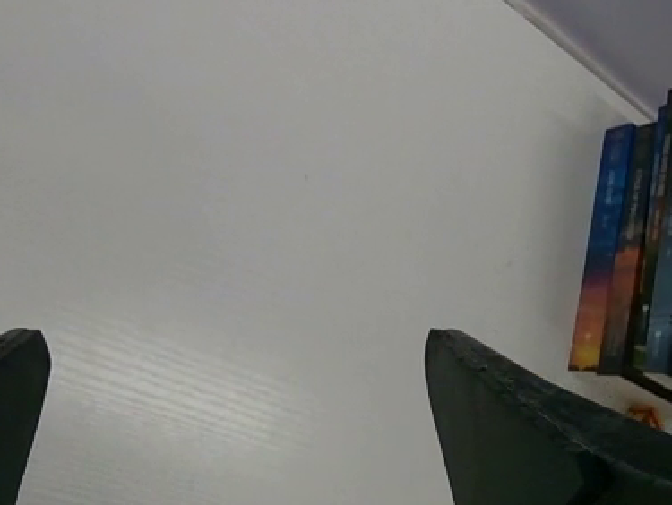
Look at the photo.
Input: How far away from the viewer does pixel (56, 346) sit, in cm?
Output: 30.9cm
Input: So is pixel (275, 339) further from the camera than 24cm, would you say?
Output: yes
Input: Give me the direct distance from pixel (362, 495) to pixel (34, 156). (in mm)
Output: 262mm
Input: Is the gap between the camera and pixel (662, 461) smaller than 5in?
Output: yes
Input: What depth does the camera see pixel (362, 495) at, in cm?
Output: 41.1cm
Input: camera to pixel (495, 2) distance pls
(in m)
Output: 0.534m
